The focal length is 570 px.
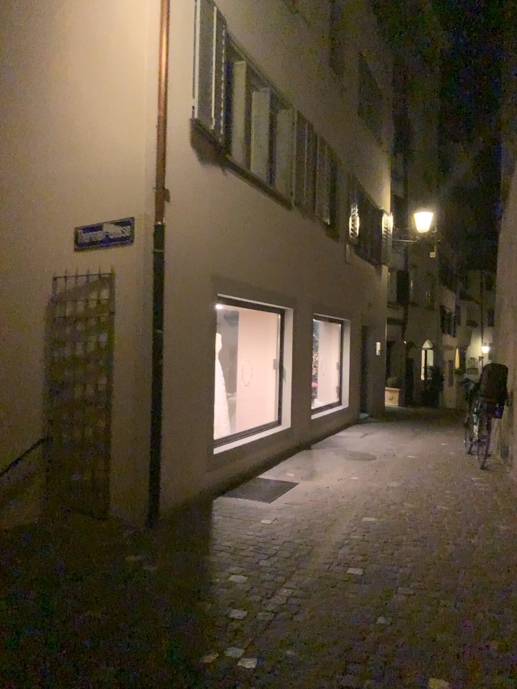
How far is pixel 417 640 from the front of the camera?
3.00 m

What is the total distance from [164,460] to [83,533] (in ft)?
2.84

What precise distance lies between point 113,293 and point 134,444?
1256mm

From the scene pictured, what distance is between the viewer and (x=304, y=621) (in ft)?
10.5

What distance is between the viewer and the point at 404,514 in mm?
4984

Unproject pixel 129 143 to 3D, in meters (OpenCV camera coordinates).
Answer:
(-1.07, -1.62, 4.79)

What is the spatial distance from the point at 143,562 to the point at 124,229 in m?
2.58

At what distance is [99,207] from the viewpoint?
4.75 meters

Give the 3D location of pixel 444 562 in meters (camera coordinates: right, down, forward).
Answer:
(1.30, 1.57, 3.99)

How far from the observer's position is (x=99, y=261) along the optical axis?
15.6 ft

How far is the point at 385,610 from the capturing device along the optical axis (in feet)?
10.9

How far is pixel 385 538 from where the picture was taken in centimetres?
446

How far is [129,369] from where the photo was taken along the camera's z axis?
15.5 ft

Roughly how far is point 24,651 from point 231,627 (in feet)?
3.47

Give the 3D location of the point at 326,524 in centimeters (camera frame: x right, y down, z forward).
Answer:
(57, 156, 476)

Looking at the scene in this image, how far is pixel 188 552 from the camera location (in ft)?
13.7
